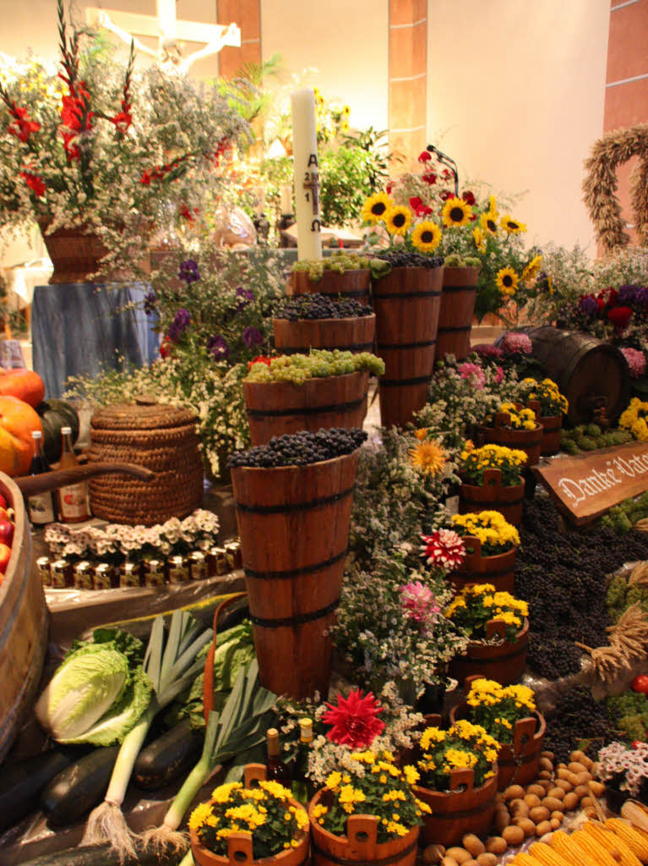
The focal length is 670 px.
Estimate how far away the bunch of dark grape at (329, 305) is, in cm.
223.2
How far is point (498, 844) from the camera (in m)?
1.796
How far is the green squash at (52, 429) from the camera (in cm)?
280.9
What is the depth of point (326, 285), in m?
2.381
